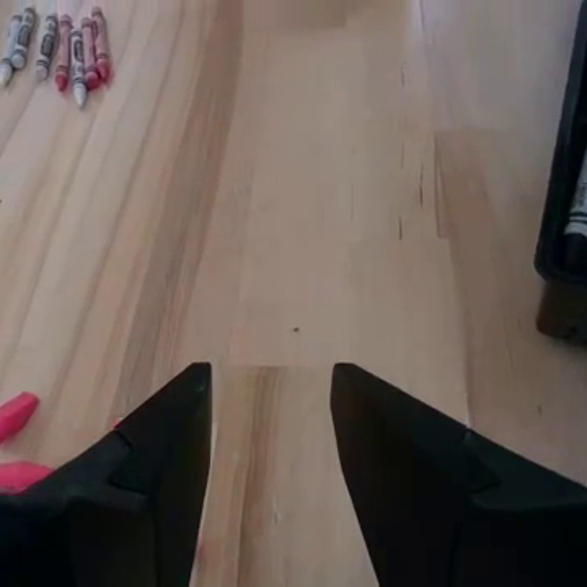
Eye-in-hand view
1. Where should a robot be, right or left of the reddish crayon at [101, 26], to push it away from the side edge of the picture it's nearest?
left
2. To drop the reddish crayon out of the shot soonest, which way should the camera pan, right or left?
right
